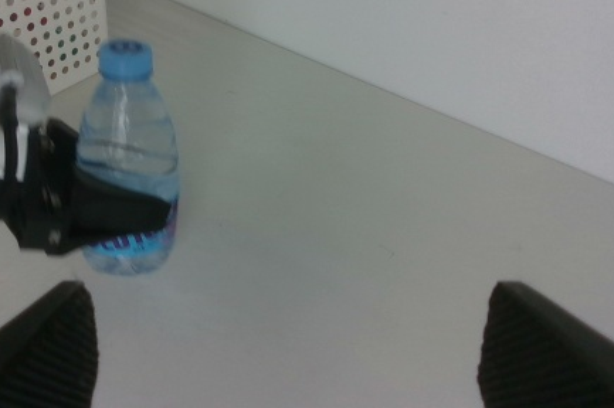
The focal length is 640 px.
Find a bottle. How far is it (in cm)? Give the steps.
Location: (131, 140)
Opposite edges: (77, 160), (177, 154)
Apparent span = sqrt((177 - 77)^2 + (160 - 154)^2) = 100 px
Physical span: about 6.8 cm
Distance from the camera = focal length * physical span / apparent span = 640 * 6.8 / 100 = 43.5 cm
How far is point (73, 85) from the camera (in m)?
0.72
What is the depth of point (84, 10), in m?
0.68
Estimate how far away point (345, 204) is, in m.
0.58
